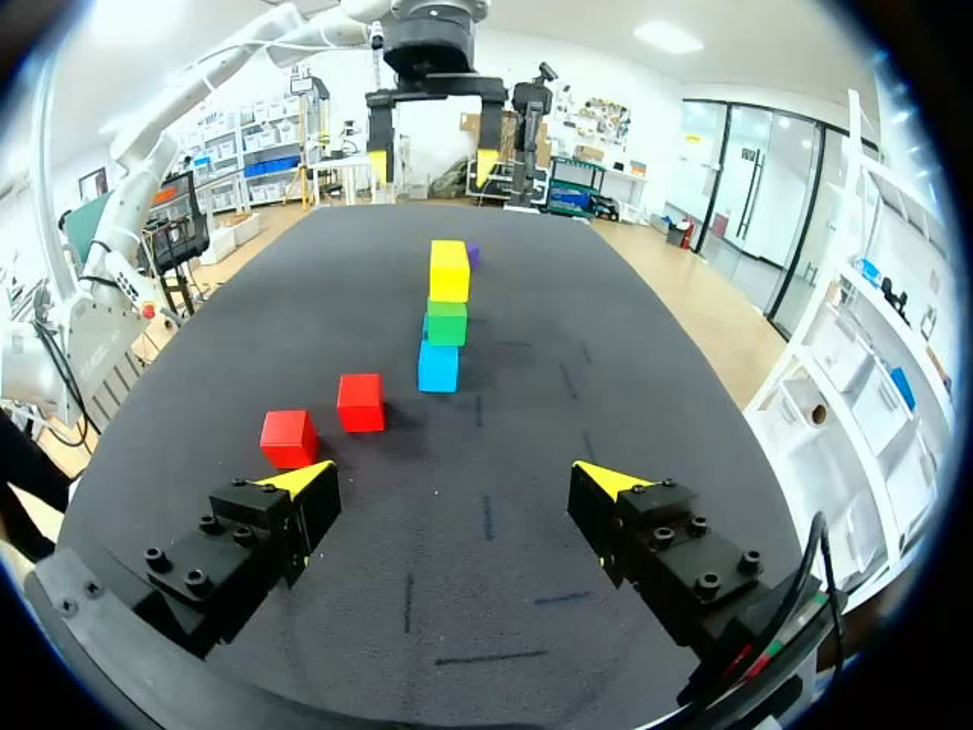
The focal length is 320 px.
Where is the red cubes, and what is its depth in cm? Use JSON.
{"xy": [361, 402], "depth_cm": 20.7}
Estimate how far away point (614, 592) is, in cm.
13.8
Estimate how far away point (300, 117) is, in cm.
285.6
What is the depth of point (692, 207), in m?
3.401
